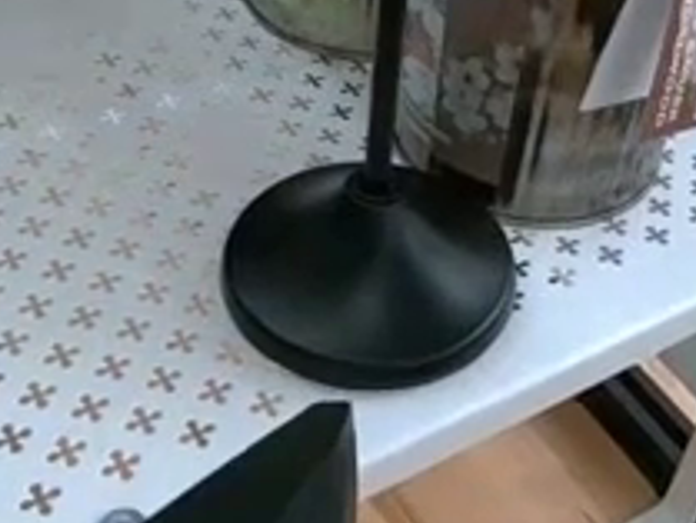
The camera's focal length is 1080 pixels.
camera depth of the point at [644, 28]: 218 millimeters
camera depth of the point at [627, 108]: 235 millimeters
camera depth of the point at [171, 381]: 235 millimeters
camera depth of the point at [344, 384]: 234 millimeters
camera depth of the point at [214, 64]: 315 millimeters
camera depth of the point at [174, 278]: 256 millimeters
depth to the point at [434, 28]: 252 millimeters
estimated 3D distance, the point at [644, 28] to the point at [434, 28]: 54 millimeters
